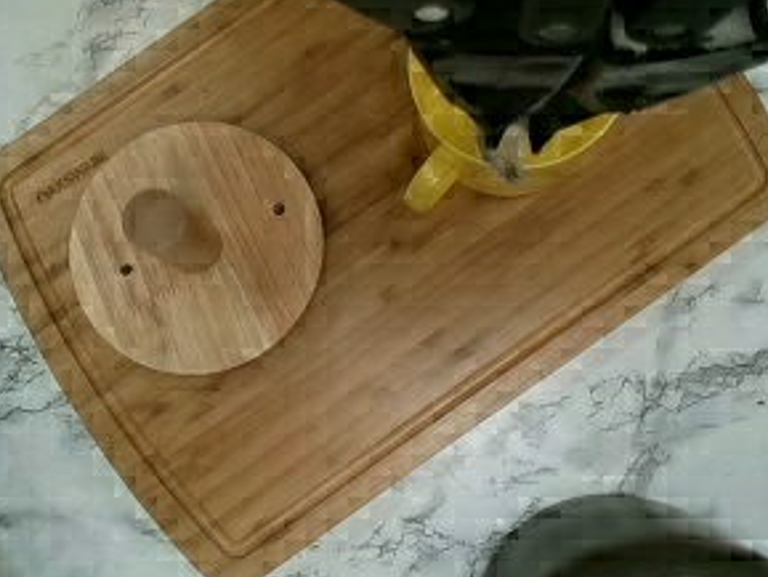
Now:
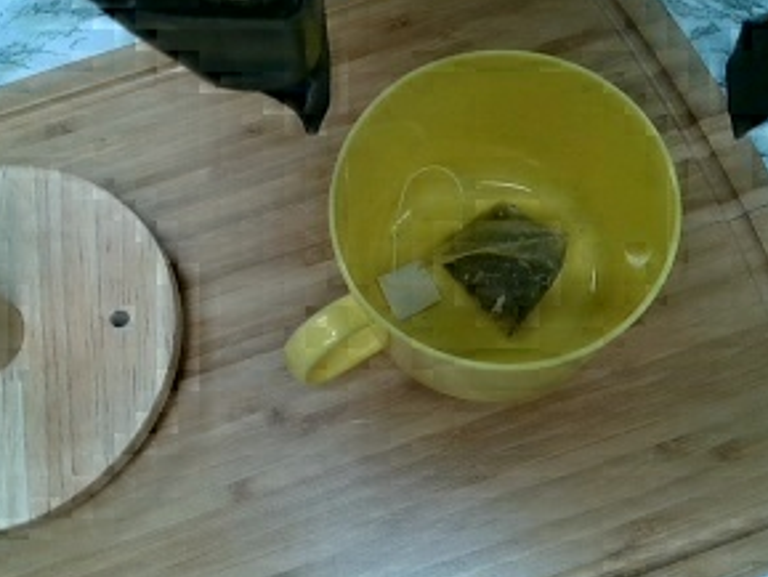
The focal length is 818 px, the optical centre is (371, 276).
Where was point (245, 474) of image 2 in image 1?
[388, 284]
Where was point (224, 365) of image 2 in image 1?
[348, 222]
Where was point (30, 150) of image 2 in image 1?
[157, 112]
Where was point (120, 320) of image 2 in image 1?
[279, 210]
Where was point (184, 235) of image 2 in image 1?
[289, 143]
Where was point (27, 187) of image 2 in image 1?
[179, 138]
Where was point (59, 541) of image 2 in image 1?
[285, 358]
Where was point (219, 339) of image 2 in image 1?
[338, 206]
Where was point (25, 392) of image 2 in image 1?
[237, 273]
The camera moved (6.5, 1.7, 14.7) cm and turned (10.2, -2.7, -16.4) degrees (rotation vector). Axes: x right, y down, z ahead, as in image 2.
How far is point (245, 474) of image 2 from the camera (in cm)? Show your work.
In image 1: (388, 284)
Lens distortion: small
Corrected for the turn = (388, 284) rotated by (-10.2, 2.7, 16.4) degrees = (403, 440)
Disparity in x = 403 − 245 = 158 px
Pixels from centre = 403 − 371 = 32 px
Depth = (focal length × move right − pixels from centre × move ahead) ÷ disparity = (818 × 6.5 − 32 × 14.7) ÷ 158 = (5317 − 470.4) ÷ 158 = 4846.6 ÷ 158 = 30.7 cm
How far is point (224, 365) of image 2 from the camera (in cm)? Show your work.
In image 1: (348, 222)
Lens distortion: small
Corrected for the turn = (348, 222) rotated by (-10.2, 2.7, 16.4) degrees = (382, 367)
Disparity in x = 382 − 224 = 158 px
Pixels from centre = 382 − 371 = 11 px
Depth = (focal length × move right − pixels from centre × move ahead) ÷ disparity = (818 × 6.5 − 11 × 14.7) ÷ 158 = (5317 − 161.7) ÷ 158 = 5155.3 ÷ 158 = 32.6 cm
